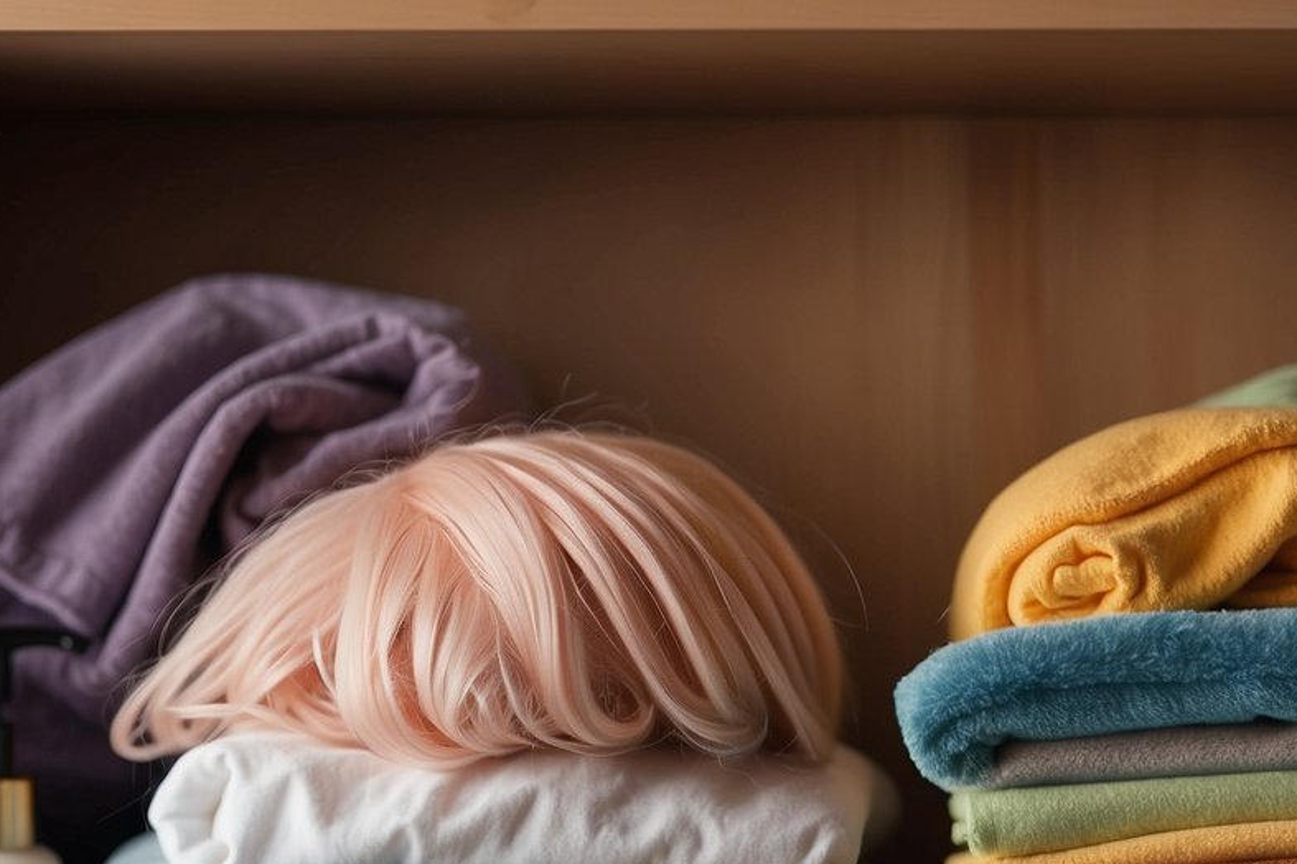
depth reading for the white towel at (515,825) (millimetres): 1090
